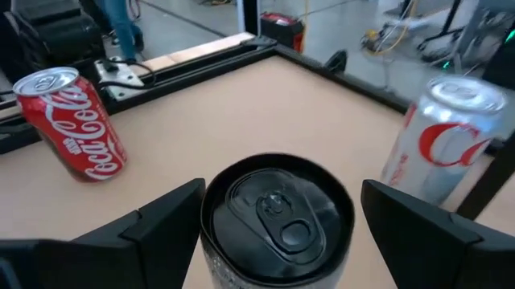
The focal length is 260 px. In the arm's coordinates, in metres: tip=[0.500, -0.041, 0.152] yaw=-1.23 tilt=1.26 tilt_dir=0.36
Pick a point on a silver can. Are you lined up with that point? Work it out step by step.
Silver can: at (278, 219)
Where the gripper would land if lowered vertically: (285, 189)
Gap right in the picture ≈ -0.004 m
Gap up in the picture ≈ -0.019 m
Picture right, in the arm's axes = (cos(yaw), sin(yaw)) = (cos(-1.23), sin(-1.23)) = (0.334, -0.942)
Picture up, in the arm's axes = (-sin(yaw), cos(yaw)) = (0.942, 0.334)
Move = gap right × picture right + gap up × picture up = -0.004 × (0.334, -0.942) + (-0.019) × (0.942, 0.334) = (-0.019, -0.003) m
Target = tip + move = (0.500, -0.041) + (-0.019, -0.003) = (0.481, -0.044) m
Length of the move = √((-0.019)² + (-0.003)²) = 0.019 m
Lined up (within 0.02 m)? 0.019 < 0.02, so yes
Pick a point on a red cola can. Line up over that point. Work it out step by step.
Red cola can: at (59, 103)
Where the gripper would land if lowered vertically: (285, 189)
Gap right in the picture ≈ -0.200 m
Gap up in the picture ≈ 0.137 m
Picture right, in the arm's axes = (cos(yaw), sin(yaw)) = (cos(-1.23), sin(-1.23)) = (0.334, -0.942)
Picture up, in the arm's axes = (-sin(yaw), cos(yaw)) = (0.942, 0.334)
Move = gap right × picture right + gap up × picture up = -0.200 × (0.334, -0.942) + 0.137 × (0.942, 0.334) = (0.062, 0.234) m
Target = tip + move = (0.500, -0.041) + (0.062, 0.234) = (0.562, 0.193) m
Length of the move = √(0.062² + 0.234²) = 0.242 m
Lined up before moving (within 0.02 m)? 0.242 ≥ 0.02, so no
